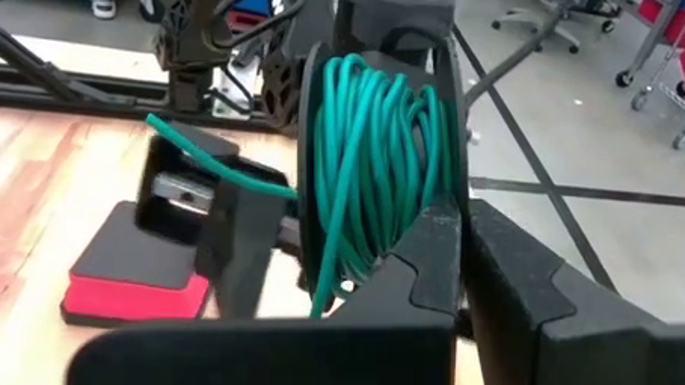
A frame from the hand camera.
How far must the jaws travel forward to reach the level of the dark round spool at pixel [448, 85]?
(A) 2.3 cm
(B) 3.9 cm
A
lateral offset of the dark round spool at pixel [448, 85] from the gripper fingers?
0.2 cm left.
